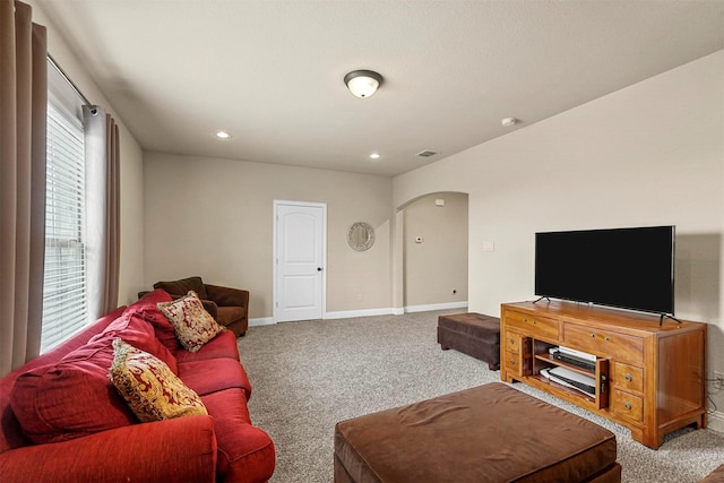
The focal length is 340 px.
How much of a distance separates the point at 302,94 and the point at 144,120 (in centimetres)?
194

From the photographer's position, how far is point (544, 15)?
6.42 feet

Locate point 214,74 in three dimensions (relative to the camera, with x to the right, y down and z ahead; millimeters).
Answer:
(-1154, -1309, 2627)

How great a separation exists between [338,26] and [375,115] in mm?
1422

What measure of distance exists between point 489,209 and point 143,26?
3.77 meters

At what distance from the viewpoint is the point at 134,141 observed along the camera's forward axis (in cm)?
424

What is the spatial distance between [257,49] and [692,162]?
321cm

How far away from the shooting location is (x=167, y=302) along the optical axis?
9.59 feet

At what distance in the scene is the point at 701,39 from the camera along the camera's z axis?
7.15 ft

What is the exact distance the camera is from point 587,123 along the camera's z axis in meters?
3.11

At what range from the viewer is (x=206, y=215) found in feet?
16.9

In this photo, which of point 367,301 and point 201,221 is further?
point 367,301

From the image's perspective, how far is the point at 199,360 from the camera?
2479 millimetres

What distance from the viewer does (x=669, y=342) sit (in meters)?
2.16

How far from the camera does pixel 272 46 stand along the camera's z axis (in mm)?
2268

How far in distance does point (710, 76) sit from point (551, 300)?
6.82 ft

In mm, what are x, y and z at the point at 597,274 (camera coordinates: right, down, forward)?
(1925, 268, 2742)

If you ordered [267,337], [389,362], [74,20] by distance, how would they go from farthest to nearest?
[267,337] > [389,362] > [74,20]

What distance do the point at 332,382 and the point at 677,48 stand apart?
12.0ft

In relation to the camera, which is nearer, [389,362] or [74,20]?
[74,20]

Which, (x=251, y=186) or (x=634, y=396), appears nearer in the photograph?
(x=634, y=396)

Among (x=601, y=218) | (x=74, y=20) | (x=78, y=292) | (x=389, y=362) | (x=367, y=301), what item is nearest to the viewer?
(x=74, y=20)

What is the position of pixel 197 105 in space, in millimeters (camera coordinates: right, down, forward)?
(-1580, -1303, 3225)
